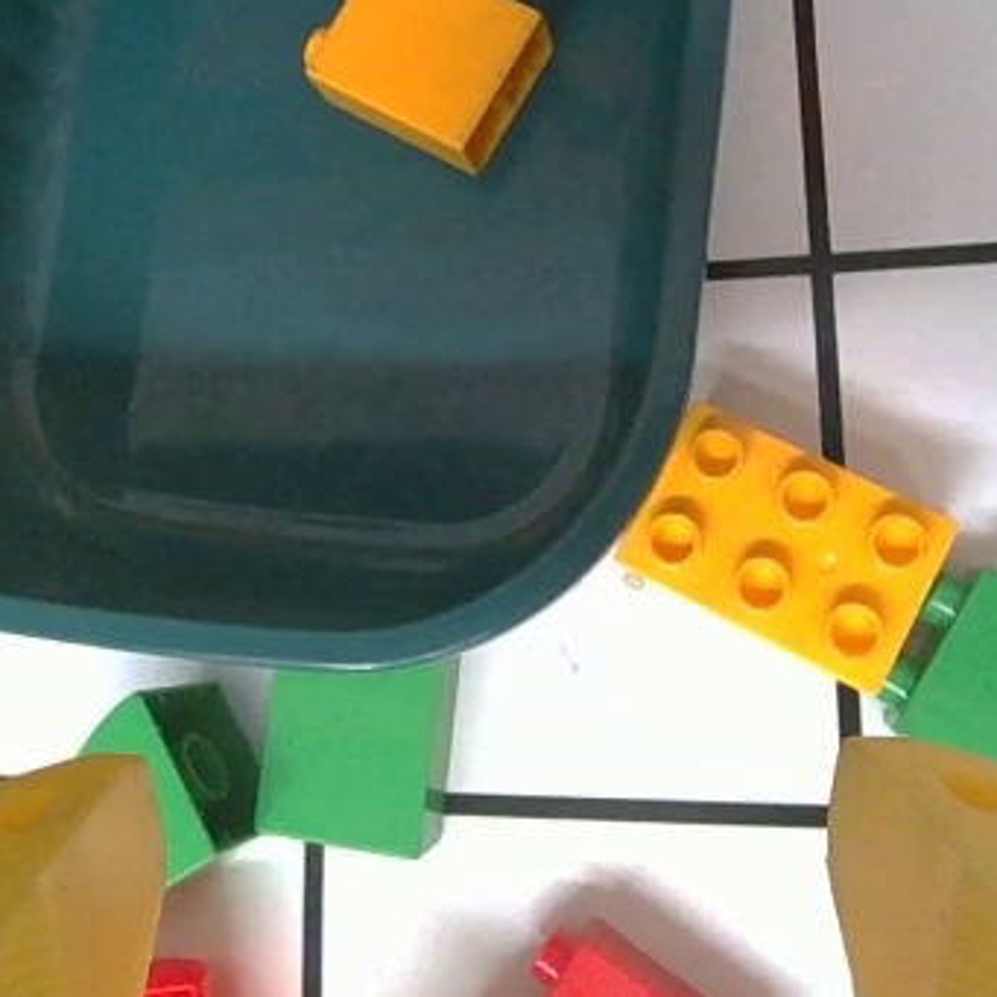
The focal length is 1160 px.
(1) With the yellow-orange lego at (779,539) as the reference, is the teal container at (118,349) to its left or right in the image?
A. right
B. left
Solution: B. left
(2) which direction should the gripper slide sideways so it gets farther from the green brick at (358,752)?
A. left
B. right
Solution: B. right
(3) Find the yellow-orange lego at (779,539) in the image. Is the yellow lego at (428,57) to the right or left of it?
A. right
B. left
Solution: B. left
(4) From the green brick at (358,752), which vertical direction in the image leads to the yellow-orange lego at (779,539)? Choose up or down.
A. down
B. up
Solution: B. up
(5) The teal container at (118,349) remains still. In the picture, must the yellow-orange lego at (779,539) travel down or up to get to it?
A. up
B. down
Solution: A. up
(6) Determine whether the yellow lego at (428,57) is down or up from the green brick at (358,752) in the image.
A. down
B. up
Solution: B. up
